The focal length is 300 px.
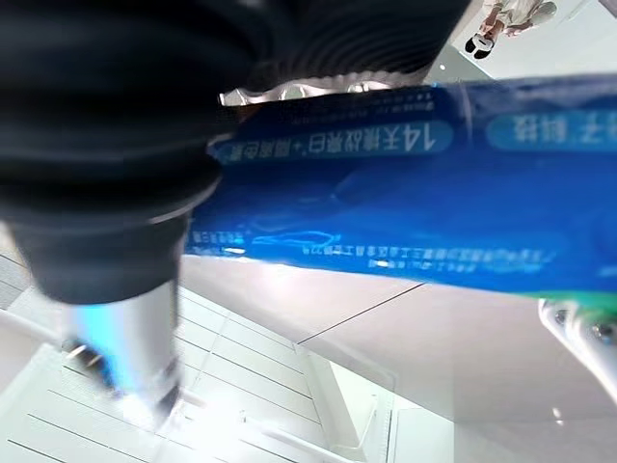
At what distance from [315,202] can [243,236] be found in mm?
24

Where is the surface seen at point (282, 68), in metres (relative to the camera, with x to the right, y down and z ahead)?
(-0.003, -0.045, 0.078)

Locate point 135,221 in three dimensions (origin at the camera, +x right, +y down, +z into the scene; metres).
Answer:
(-0.031, -0.005, 0.060)

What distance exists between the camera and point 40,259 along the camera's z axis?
2.43 inches

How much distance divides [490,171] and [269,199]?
2.43 inches

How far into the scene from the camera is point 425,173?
87 mm

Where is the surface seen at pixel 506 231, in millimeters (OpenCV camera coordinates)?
(59, -4, 85)

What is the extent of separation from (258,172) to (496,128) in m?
0.068

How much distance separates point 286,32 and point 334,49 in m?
0.017

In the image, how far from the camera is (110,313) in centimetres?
6.9

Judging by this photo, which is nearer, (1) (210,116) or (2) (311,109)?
(1) (210,116)

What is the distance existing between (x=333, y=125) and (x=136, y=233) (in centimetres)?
6.2

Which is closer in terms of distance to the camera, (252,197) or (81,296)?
(81,296)

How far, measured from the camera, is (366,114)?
0.089 m

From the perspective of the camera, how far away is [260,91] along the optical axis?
89 mm

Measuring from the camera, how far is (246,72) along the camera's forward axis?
0.205ft

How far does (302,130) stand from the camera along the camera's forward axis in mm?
95

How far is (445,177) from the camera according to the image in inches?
3.41

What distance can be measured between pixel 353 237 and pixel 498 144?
4.7cm

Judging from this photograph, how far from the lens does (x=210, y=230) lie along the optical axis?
9.1 centimetres

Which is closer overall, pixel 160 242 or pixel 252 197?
pixel 160 242
